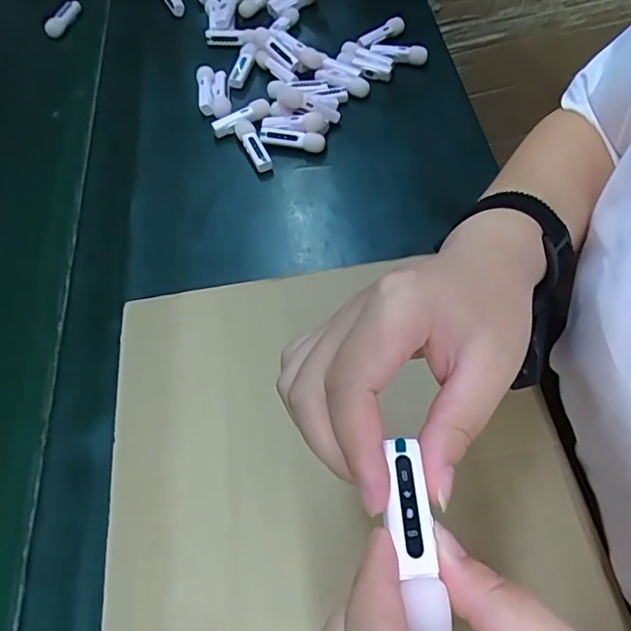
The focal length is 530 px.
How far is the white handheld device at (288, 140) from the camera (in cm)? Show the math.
Edge pixels: (259, 137), (325, 144)
Actual size ≈ 6.8 cm
Apparent size = √((325 - 259)² + (144 - 137)²) = 66 px
Depth = focal length × actual size / apparent size = 530 × 6.8 / 66 = 54.6 cm
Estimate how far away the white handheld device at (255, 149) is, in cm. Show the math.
Edge pixels: (239, 120), (268, 172)
Actual size ≈ 6.0 cm
Apparent size = √((268 - 239)² + (172 - 120)²) = 60 px
Depth = focal length × actual size / apparent size = 530 × 6.0 / 60 = 53.0 cm
